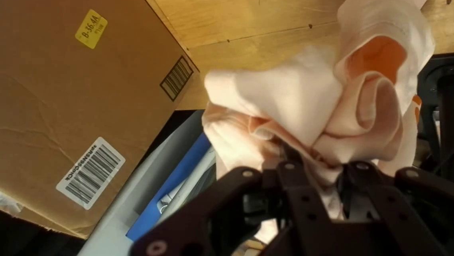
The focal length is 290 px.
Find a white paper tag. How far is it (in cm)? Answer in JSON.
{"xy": [82, 185], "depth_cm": 36.2}
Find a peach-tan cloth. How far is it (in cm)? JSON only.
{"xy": [330, 105], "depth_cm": 13.9}
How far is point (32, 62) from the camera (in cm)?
32.8
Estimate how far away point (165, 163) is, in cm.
124.7
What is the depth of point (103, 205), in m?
0.38
